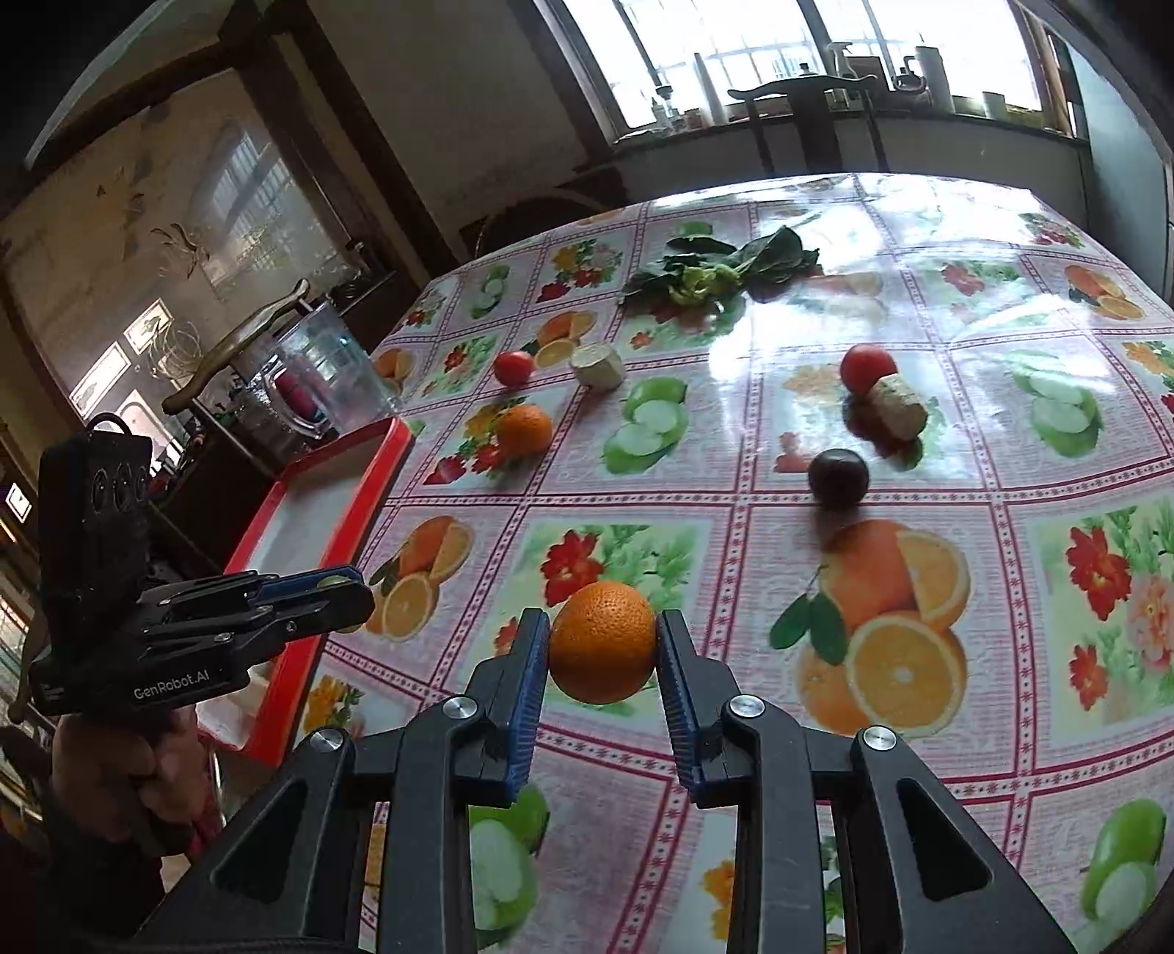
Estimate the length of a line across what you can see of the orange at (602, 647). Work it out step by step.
Actual size ~ 3.4 cm
Edge pixels: (602, 581), (602, 704)
Apparent size = 704 - 581 = 123 px
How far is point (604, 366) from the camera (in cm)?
29.1
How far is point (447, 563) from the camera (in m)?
0.256
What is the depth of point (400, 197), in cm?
142.4
